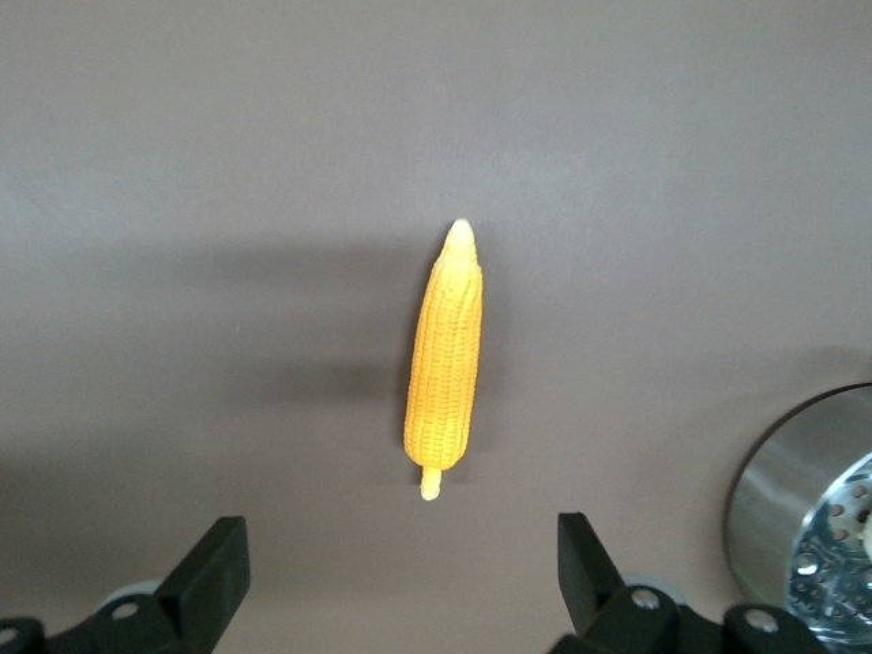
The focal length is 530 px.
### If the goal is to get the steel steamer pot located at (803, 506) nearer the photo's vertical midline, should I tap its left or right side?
Right.

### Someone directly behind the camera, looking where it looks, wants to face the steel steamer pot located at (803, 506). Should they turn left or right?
Right.

